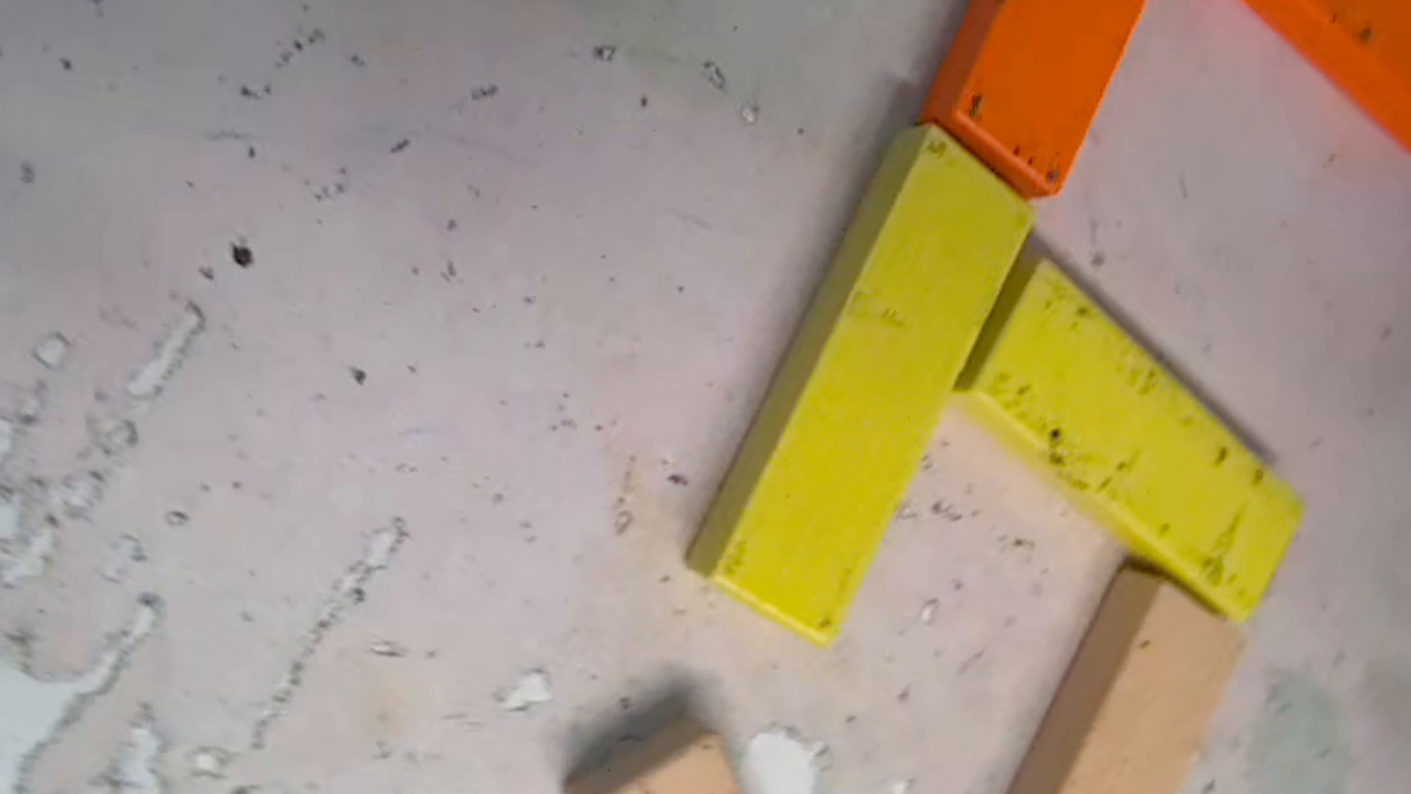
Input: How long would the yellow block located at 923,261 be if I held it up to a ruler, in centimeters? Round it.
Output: 9 centimeters
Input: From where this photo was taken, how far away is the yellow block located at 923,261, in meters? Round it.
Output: 0.23 meters
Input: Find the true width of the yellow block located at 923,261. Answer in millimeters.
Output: 31 millimeters
